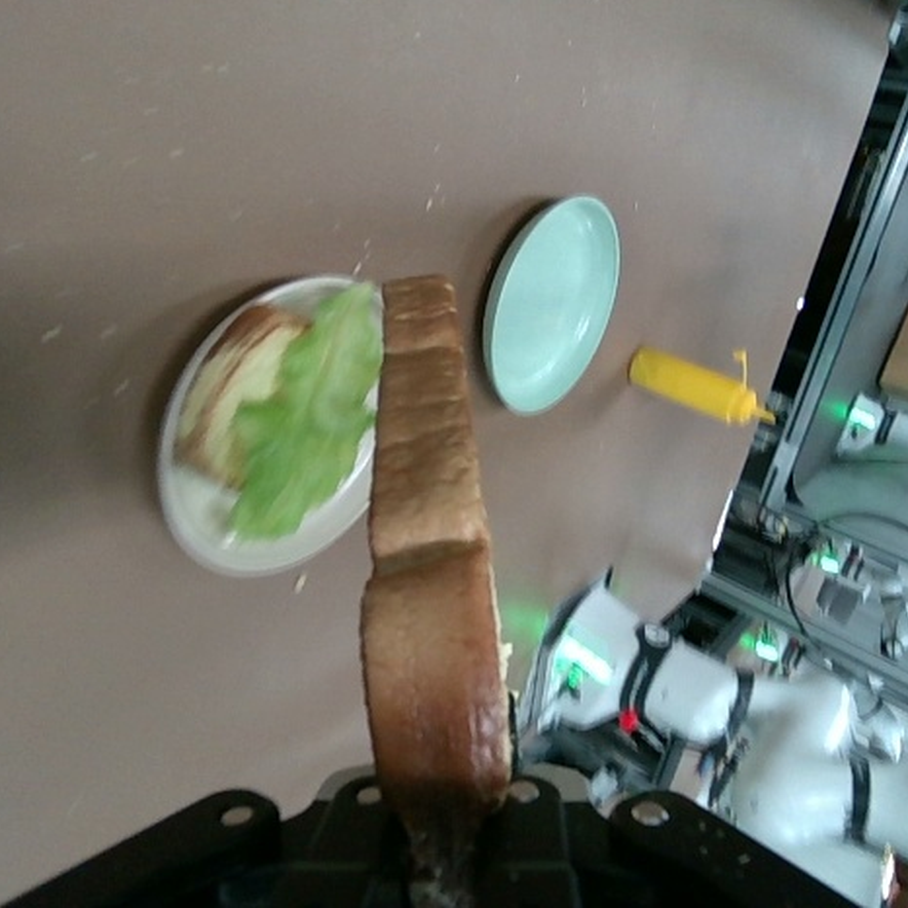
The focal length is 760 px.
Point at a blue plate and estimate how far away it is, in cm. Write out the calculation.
Location: (556, 283)
Edge pixels: (514, 409), (585, 197)
Apparent size = √((585 - 514)² + (409 - 197)²) = 224 px
True size ≈ 19.7 cm
Depth = focal length × true size / apparent size = 760 × 19.7 / 224 = 66.8 cm
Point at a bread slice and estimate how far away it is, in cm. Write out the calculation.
Location: (240, 367)
Edge pixels: (201, 470), (270, 307)
Apparent size = √((270 - 201)² + (470 - 307)²) = 177 px
True size ≈ 9.7 cm
Depth = focal length × true size / apparent size = 760 × 9.7 / 177 = 41.6 cm
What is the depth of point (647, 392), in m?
1.01
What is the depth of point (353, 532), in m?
0.61
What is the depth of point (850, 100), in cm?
126.7
